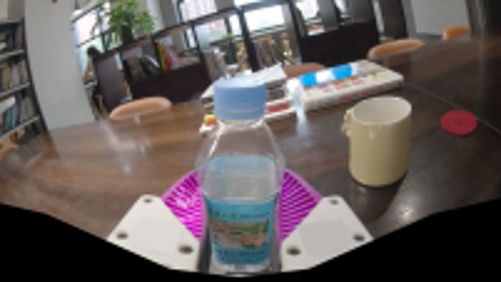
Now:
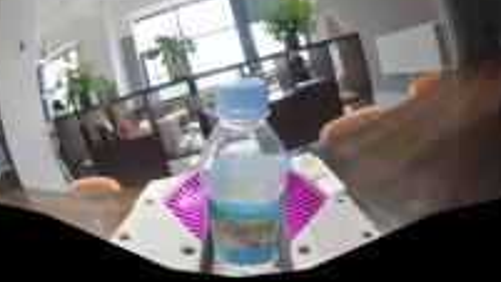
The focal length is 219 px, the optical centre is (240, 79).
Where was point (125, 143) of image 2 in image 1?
[169, 73]
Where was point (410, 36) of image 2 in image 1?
out of view
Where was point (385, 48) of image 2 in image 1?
[419, 8]
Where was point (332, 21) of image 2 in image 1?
out of view
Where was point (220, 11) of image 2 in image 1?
out of view
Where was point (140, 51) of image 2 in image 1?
out of view
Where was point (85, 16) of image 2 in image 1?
out of view
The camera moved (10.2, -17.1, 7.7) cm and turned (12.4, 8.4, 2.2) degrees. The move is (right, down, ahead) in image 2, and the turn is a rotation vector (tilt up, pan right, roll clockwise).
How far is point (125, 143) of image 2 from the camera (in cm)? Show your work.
In image 1: (169, 73)
Lens distortion: too large to triangulate
Depth ~ 153.5 cm
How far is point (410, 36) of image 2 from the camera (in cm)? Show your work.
In image 1: out of view, so can't triangulate
Depth ~ 253.3 cm
